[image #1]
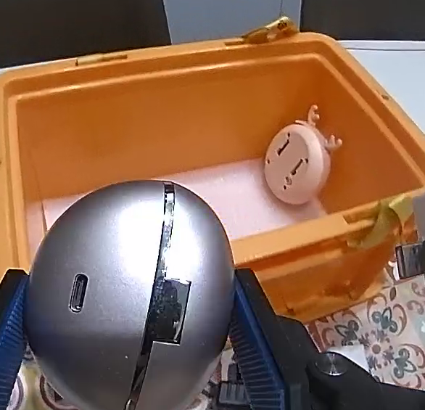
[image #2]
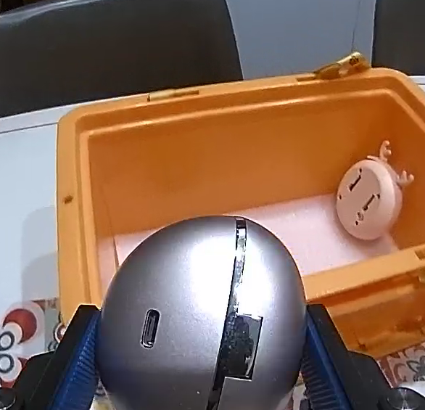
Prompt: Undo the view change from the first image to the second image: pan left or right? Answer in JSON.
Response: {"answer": "right"}

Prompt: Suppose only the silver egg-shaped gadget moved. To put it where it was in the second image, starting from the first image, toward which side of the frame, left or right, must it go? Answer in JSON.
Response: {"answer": "right"}

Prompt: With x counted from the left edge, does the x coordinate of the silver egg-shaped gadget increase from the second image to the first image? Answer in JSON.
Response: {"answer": "no"}

